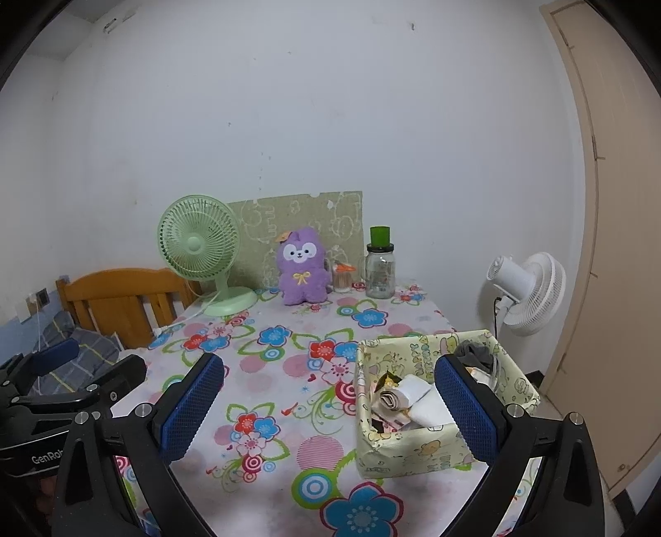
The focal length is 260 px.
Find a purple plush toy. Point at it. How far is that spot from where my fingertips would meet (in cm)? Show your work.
Where the fingertips would meet: pixel (330, 353), depth: about 12.9 cm
Purple plush toy: pixel (303, 264), depth: about 66.7 cm
Forward = object depth - fingertip depth = 66.7 - 12.9 = 53.8 cm
Right of the fingertips: about -6.8 cm
Down from the fingertips: about -8.4 cm
Straight-line distance = sqrt(forward^2 + right^2 + down^2) = sqrt(53.8^2 + (-6.8)^2 + (-8.4)^2) = 54.9 cm
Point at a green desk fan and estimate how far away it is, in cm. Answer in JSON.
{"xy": [200, 248], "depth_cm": 53.1}
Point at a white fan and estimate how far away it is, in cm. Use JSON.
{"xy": [529, 293], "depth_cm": 60.9}
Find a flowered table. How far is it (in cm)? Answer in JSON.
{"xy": [265, 372], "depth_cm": 42.3}
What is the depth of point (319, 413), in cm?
32.9
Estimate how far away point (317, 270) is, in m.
0.68
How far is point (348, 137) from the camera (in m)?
0.66
